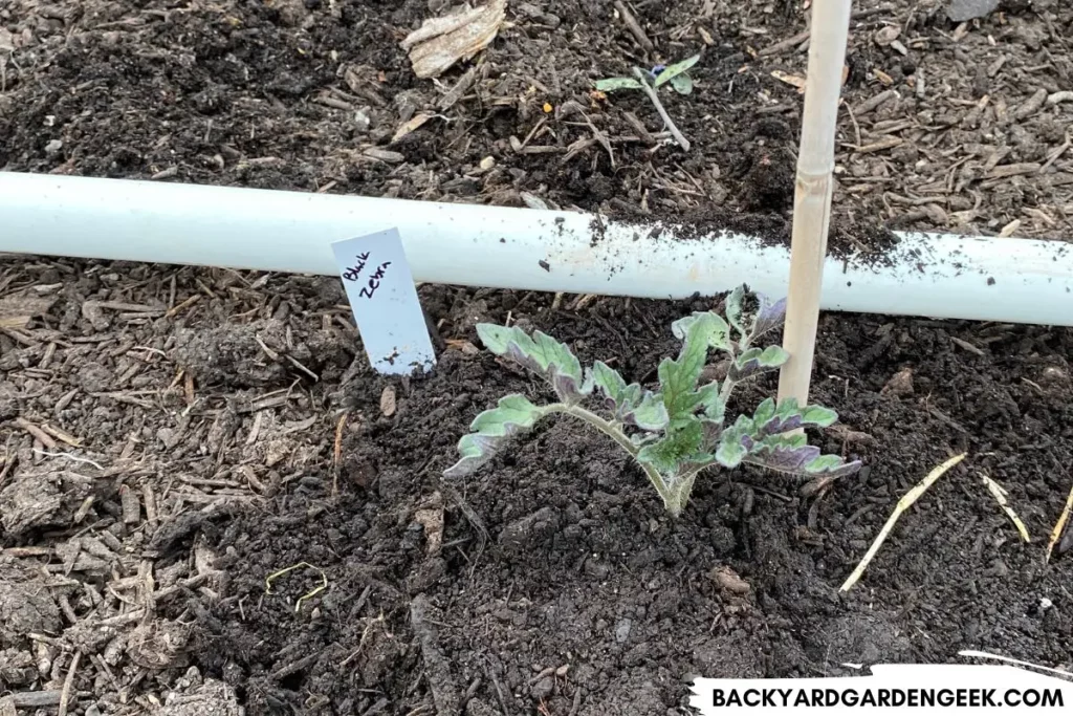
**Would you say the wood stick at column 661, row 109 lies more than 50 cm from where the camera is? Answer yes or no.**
yes

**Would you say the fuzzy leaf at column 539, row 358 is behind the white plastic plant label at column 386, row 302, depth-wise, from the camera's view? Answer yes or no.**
no

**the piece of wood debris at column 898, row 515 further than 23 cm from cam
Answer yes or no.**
yes

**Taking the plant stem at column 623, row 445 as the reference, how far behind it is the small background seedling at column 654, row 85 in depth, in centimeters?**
about 18.3 cm

